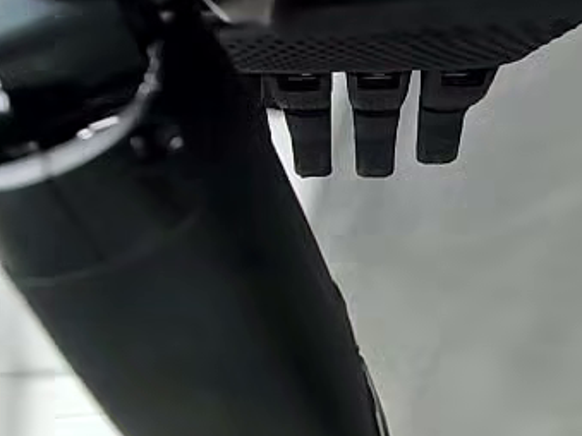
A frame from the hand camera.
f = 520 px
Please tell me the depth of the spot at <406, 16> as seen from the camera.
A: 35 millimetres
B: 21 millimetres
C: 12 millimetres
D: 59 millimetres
D
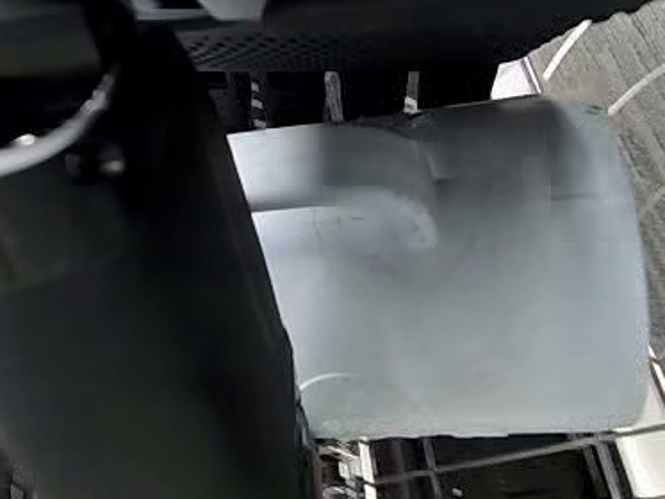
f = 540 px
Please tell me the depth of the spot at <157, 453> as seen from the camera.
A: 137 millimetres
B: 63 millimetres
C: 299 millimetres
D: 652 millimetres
B
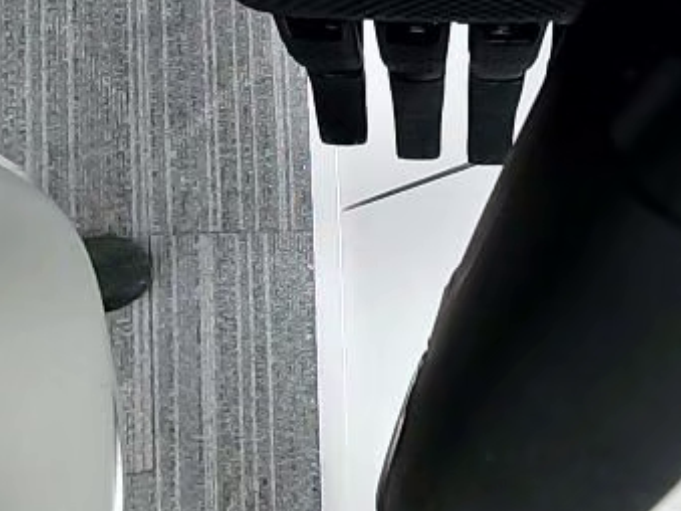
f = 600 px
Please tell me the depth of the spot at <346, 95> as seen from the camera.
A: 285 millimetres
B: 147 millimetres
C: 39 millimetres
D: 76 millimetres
B
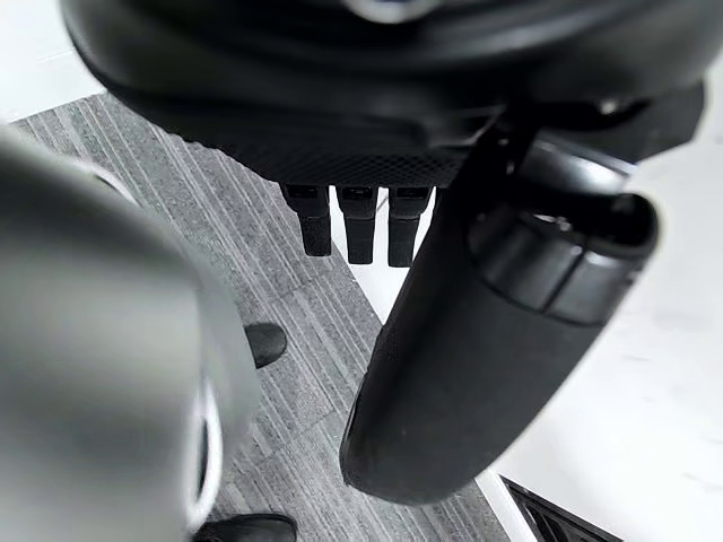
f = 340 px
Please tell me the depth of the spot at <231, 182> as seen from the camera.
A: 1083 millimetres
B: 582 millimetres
B
